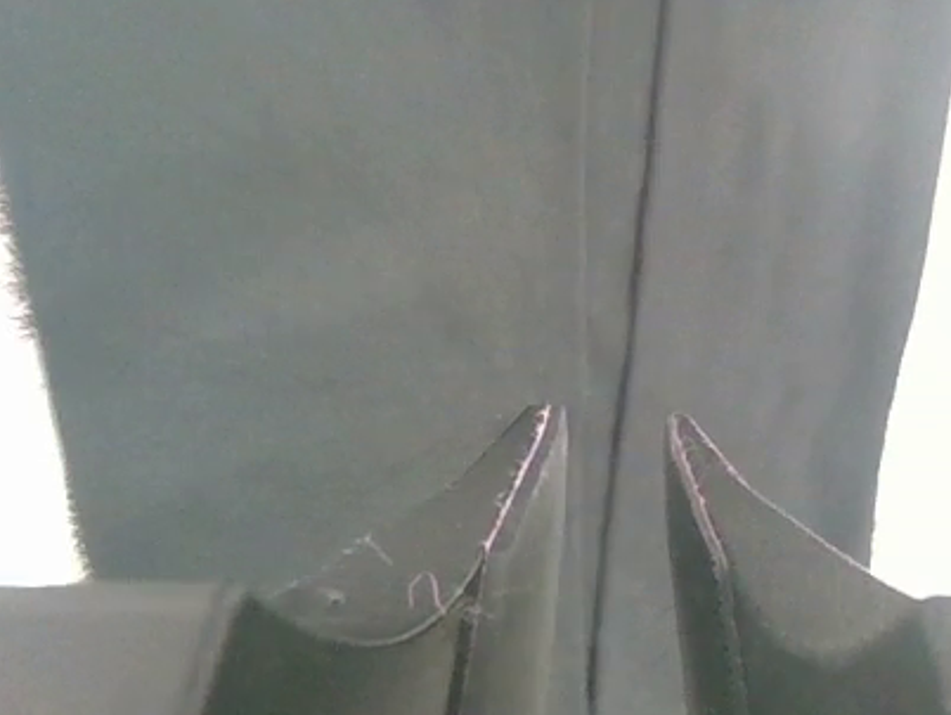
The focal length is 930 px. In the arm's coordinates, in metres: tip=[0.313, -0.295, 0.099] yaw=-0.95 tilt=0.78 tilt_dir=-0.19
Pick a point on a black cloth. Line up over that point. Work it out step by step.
Black cloth: pixel (441, 86)
Spot straight below the gripper: (404, 294)
Offset right in the image ≈ 0.010 m
Offset up in the image ≈ 0.045 m
Image right, in the arm's axes = (cos(yaw), sin(yaw)) = (cos(-0.95), sin(-0.95)) = (0.582, -0.813)
Image up, in the arm's axes = (-sin(yaw), cos(yaw)) = (0.813, 0.582)
Move = offset right * image right + offset up * image up = 0.010 * (0.582, -0.813) + 0.045 * (0.813, 0.582) = (0.042, 0.018) m
Target = tip + move = (0.313, -0.295) + (0.042, 0.018) = (0.355, -0.277) m
Length of the move = sqrt(0.042^2 + 0.018^2) = 0.046 m
Lined up before moving (within 0.02 m)? 0.046 >= 0.02, so no
